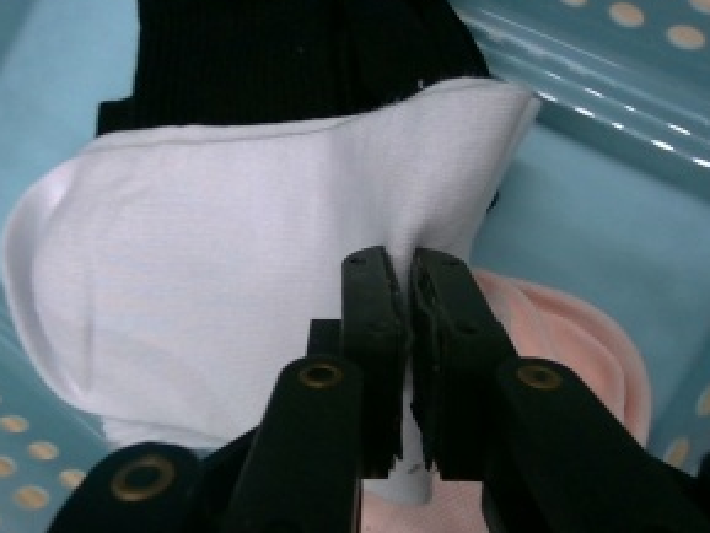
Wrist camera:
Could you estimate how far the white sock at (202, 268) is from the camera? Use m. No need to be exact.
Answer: about 0.15 m
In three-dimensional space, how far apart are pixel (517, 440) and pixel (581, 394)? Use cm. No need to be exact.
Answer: about 1 cm
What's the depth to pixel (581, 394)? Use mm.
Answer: about 66 mm
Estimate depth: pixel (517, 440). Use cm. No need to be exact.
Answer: about 6 cm
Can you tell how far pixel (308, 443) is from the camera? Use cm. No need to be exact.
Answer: about 6 cm
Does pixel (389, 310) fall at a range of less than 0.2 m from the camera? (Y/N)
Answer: Y
